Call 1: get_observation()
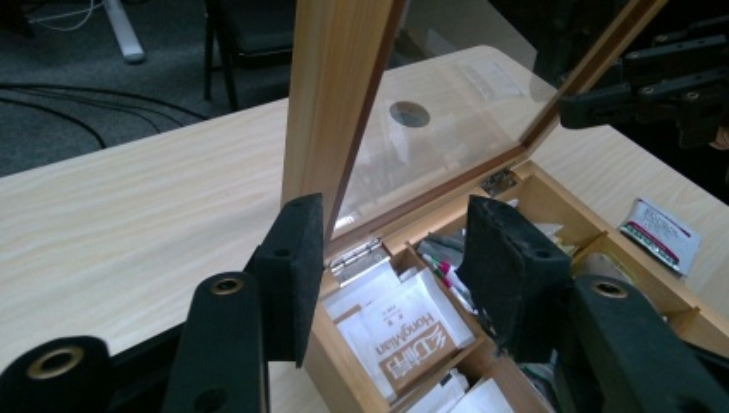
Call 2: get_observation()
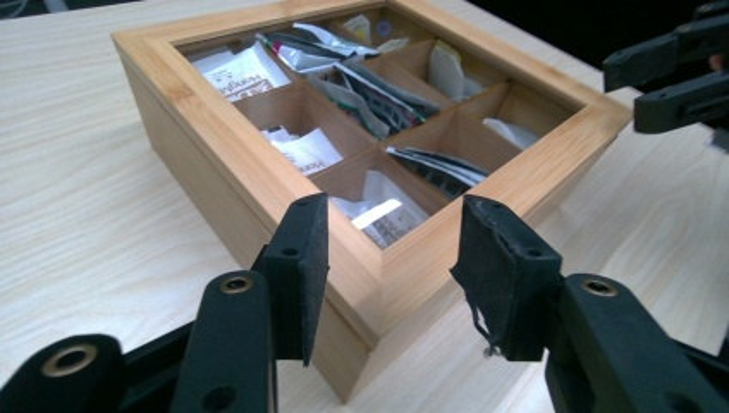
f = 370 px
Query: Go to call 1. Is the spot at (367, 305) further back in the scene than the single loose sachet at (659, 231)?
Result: no
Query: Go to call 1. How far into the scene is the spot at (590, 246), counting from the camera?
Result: 0.267 m
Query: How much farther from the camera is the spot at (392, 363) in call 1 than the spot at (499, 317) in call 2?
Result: 0.123 m
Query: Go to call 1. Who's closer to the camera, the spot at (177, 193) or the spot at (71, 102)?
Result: the spot at (177, 193)
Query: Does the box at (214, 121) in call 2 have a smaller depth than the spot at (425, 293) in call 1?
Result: yes
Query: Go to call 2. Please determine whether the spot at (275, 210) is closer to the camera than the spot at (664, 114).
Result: yes
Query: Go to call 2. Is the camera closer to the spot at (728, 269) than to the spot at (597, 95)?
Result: no
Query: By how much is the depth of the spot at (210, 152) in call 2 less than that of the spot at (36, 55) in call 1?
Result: 1.190 m
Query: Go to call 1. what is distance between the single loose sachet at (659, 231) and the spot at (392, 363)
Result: 0.342 m
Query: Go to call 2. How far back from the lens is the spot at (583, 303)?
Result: 0.063 m
